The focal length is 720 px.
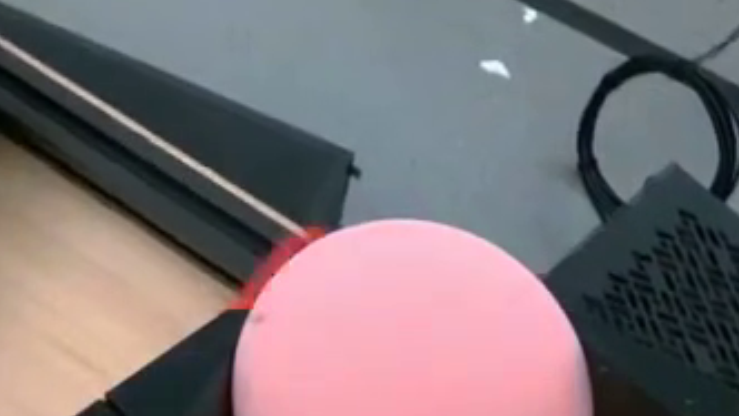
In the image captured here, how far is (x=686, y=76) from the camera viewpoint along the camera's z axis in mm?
1143

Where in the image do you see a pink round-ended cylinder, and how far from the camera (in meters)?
(412, 394), 0.086 meters

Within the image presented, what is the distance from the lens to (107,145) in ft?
0.732

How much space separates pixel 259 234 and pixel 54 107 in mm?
82

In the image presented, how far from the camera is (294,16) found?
1.423m

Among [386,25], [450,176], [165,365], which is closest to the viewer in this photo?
[165,365]

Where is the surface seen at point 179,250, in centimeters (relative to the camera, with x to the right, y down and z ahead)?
(-6.0, 1.3, 22.5)

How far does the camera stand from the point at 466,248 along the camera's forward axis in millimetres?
97

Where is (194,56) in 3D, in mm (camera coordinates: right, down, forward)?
(-330, -284, 1341)

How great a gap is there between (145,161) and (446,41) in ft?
4.174

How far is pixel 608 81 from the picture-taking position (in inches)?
47.96

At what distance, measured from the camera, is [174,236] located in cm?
22.7

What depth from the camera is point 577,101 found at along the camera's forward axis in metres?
1.399

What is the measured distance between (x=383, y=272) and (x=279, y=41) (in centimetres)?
134.5

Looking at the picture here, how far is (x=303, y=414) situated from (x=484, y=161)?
1.247 metres

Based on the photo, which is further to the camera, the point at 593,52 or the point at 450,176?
the point at 593,52

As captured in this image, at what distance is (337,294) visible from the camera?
0.091 meters

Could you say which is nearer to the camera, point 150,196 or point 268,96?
point 150,196
